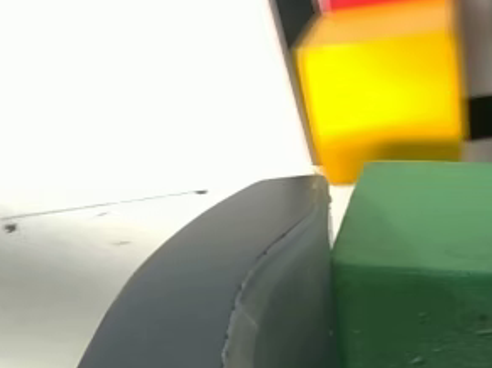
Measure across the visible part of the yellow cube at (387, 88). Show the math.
True span ≈ 4.0 cm
Edge pixels: (305, 102), (460, 76)
Span in pixels = √((460 - 305)² + (102 - 76)²) = 157 px
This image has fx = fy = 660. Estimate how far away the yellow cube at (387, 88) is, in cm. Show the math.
Distance = focal length × true span / span in pixels = 660 × 4.0 / 157 = 16.8 cm
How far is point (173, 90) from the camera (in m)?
0.266
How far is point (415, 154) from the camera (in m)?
0.177
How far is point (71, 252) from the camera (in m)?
0.320
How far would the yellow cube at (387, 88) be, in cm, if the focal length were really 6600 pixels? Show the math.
Distance = focal length × true span / span in pixels = 6600 × 4.0 / 157 = 168.2 cm
